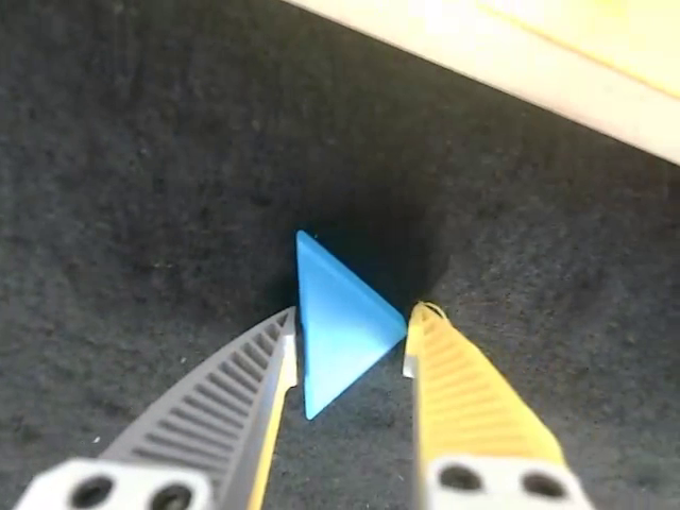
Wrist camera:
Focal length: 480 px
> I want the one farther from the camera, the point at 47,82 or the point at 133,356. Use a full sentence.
Seen from the camera, of the point at 47,82 and the point at 133,356 the further one is the point at 133,356.
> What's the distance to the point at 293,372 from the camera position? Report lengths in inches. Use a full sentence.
Looking through the camera, the point at 293,372 is about 4.6 inches away.
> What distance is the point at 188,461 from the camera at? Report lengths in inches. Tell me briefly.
The depth of the point at 188,461 is 3.1 inches.
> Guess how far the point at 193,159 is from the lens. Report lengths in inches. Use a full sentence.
The distance between the lens and the point at 193,159 is 3.9 inches.
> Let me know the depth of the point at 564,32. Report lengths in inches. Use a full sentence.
The camera sees the point at 564,32 at a depth of 3.6 inches.
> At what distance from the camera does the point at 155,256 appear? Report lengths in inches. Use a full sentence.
Measured from the camera, the point at 155,256 is 4.2 inches away.
